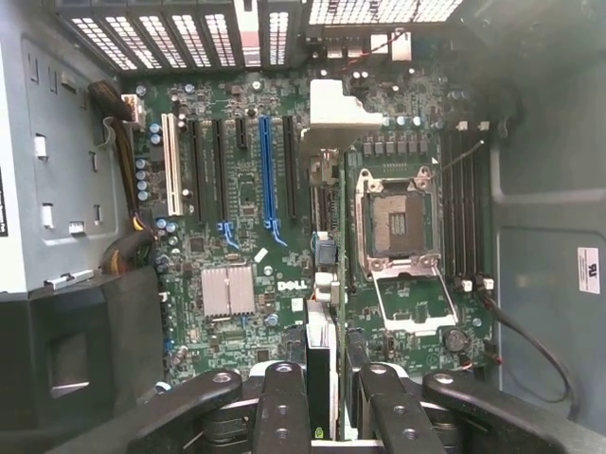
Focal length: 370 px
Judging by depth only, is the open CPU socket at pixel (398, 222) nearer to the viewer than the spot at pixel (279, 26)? no
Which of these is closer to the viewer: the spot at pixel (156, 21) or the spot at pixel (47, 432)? the spot at pixel (47, 432)
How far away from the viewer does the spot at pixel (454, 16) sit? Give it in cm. approx. 29.3 centimetres
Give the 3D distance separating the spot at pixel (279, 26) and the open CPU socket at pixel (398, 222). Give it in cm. approx. 19.0 centimetres
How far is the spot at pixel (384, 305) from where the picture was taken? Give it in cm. approx. 34.8 centimetres
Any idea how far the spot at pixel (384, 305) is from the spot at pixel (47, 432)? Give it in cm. approx. 26.4 centimetres
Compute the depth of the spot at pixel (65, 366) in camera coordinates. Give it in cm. approx. 19.9 centimetres
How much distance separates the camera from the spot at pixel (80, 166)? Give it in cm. approx. 24.7 centimetres
